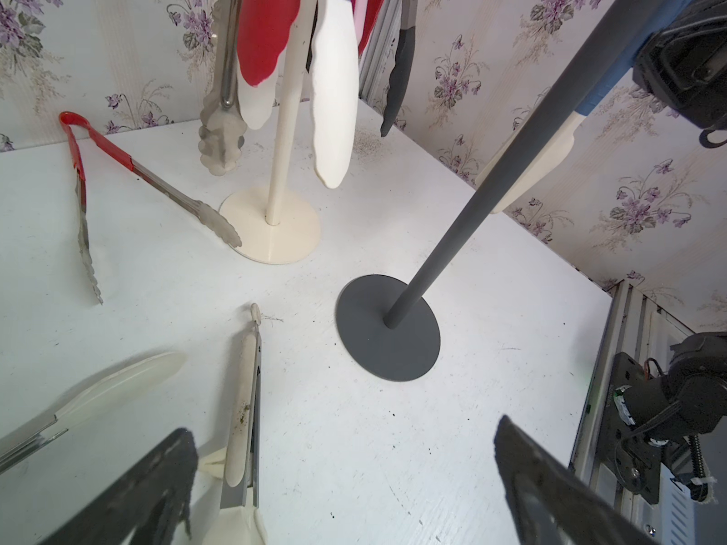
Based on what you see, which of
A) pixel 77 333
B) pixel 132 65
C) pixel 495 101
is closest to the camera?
pixel 77 333

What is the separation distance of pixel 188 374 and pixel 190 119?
0.442 meters

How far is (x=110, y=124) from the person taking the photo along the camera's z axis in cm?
43.5

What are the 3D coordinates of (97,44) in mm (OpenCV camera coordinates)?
(-346, -278, 375)

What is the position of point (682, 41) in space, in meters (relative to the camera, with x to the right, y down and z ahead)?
(0.209, -0.143, 0.211)

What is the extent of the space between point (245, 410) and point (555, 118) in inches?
11.71

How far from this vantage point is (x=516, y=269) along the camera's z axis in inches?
21.90

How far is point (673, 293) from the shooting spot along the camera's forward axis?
629mm

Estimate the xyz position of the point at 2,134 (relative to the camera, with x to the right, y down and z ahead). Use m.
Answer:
(-0.451, -0.162, 0.354)

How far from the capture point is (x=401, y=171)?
2.037 feet

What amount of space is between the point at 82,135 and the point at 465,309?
579 mm

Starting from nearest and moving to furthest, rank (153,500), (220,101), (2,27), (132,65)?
(153,500)
(220,101)
(2,27)
(132,65)

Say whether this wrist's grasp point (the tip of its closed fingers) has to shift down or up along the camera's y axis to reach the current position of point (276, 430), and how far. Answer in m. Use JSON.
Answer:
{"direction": "down", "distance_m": 0.087}

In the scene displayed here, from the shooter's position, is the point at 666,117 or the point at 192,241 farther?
the point at 666,117

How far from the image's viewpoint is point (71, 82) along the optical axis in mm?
377

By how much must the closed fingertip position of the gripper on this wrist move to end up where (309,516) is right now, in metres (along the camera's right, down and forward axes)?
(-0.040, 0.139, 0.157)

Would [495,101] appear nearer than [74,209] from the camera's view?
No

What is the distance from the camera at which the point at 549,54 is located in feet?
1.928

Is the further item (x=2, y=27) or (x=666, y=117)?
(x=666, y=117)

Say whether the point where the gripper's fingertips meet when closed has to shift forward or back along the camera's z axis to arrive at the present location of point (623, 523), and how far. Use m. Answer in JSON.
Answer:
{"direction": "back", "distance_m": 0.033}

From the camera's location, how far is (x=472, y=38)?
0.647m

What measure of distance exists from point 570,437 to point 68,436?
513 mm

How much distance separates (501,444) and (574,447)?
392 millimetres

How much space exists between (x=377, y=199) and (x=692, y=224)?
1.830ft

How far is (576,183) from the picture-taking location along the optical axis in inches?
25.45

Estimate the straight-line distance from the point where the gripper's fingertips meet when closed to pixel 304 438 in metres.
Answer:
0.218

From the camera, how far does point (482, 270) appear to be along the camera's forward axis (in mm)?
522
